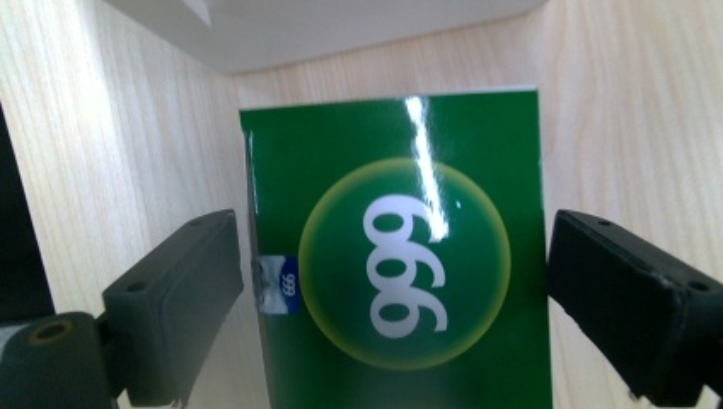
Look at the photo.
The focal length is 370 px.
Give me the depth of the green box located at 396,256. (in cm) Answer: 9.5 centimeters
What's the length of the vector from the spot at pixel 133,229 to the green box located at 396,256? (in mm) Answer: 136 millimeters
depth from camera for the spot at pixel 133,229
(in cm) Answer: 17.0 centimeters
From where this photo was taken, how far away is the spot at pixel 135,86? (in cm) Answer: 16.6 centimeters
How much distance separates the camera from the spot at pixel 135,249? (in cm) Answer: 17.0 centimeters
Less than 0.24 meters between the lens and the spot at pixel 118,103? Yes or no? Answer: yes
